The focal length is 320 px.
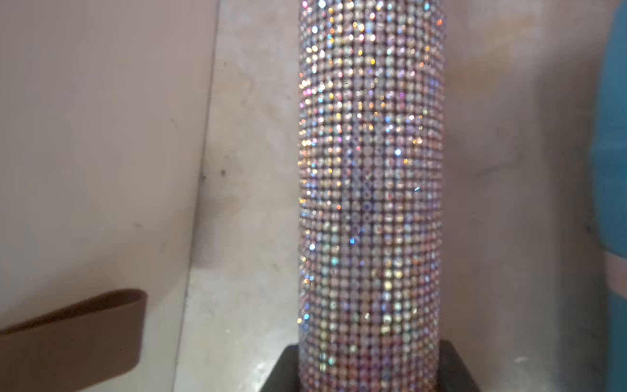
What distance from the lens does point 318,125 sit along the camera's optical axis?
0.07m

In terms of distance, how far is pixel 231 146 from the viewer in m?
0.13

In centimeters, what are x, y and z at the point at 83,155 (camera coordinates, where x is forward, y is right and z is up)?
(9.6, -6.0, 1.0)

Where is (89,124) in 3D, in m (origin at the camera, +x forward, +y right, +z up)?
(0.096, -0.059, 0.018)

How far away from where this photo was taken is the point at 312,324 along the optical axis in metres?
0.08

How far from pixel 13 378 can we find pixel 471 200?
0.13m

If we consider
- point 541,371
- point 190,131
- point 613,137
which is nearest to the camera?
point 613,137

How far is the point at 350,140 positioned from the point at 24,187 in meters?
0.08

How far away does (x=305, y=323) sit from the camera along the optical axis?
0.256 feet

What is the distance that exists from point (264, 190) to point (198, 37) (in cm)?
5.8

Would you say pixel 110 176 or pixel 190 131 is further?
pixel 190 131

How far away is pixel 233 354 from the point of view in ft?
0.44

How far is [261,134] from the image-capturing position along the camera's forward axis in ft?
0.42

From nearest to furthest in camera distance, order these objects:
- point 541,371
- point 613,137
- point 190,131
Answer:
1. point 613,137
2. point 541,371
3. point 190,131

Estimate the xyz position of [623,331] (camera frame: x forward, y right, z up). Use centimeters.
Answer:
(6.9, 7.6, -3.1)

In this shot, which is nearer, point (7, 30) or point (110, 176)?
point (7, 30)

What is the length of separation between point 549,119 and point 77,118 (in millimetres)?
136

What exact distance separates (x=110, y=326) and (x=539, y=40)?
155 millimetres

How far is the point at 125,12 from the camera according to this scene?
100mm

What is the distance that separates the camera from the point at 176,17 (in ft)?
0.38

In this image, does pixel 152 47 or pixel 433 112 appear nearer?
pixel 433 112

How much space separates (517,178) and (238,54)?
0.365 feet

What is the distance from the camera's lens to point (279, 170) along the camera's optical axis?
0.411 ft
